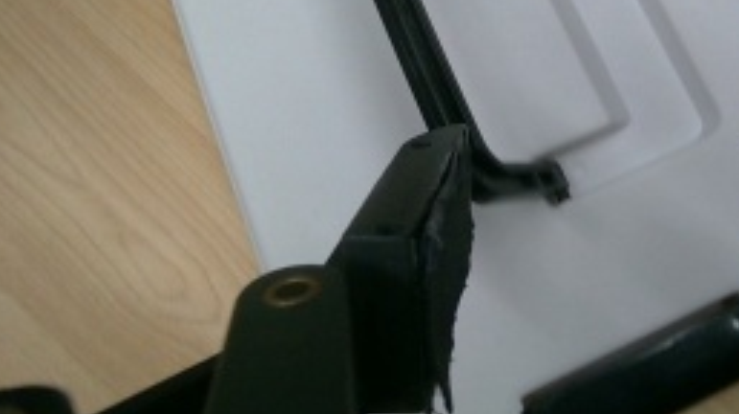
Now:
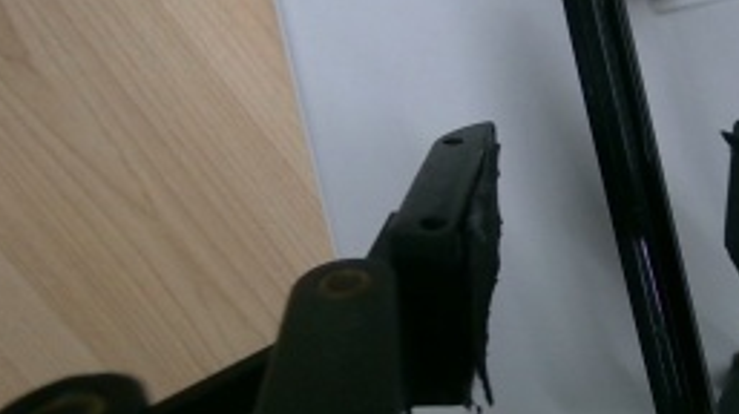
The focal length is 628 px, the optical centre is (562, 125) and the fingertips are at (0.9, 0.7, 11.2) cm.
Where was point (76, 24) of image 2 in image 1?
[21, 55]
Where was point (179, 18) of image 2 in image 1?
[103, 37]
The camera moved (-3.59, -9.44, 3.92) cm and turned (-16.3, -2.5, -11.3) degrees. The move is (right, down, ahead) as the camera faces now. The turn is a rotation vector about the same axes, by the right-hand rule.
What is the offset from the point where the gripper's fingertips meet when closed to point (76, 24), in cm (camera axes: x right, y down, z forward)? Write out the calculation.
Match in image 1: (21, 55)
Lens distortion: small
Without the rotation = (21, 55) rotated by (16.3, 2.5, 11.3) degrees = (59, -243)
Disparity in y = -243 - 24 = -267 px
Pixels from centre = -243 - 125 = -368 px
Depth = (focal length * move down - pixels from centre * move ahead) / disparity = (628 * (-9.44) - (-368) * 3.92) / (-267) = (-5928.32 - (-1442.56)) / (-267) = -4485.76 / (-267) = 16.8 cm
Right of the camera ~ -13.2 cm
Down from the camera ~ -2.7 cm
Offset = (right, down, depth) - fingertips = (-13.2, -2.7, 16.8) - (0.9, 0.7, 11.2) = (-14.1, -3.4, 5.6) cm
Between the fingers? no
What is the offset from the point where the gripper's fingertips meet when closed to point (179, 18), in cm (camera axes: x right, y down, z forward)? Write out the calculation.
Match in image 1: (103, 37)
Lens distortion: small
Without the rotation = (103, 37) rotated by (16.3, 2.5, 11.3) degrees = (144, -248)
Disparity in y = -248 - 18 = -266 px
Pixels from centre = -248 - 125 = -373 px
Depth = (focal length * move down - pixels from centre * move ahead) / disparity = (628 * (-9.44) - (-373) * 3.92) / (-266) = (-5928.32 - (-1462.16)) / (-266) = -4466.16 / (-266) = 16.8 cm
Right of the camera = (x - centre x) * depth / focal length = (179 - 562) * 16.8 / 628 = -10.2 cm
Down from the camera = (y - centre y) * depth / focal length = (18 - 125) * 16.8 / 628 = -2.9 cm
Offset = (right, down, depth) - fingertips = (-10.2, -2.9, 16.8) - (0.9, 0.7, 11.2) = (-11.1, -3.6, 5.6) cm
Between the fingers? no
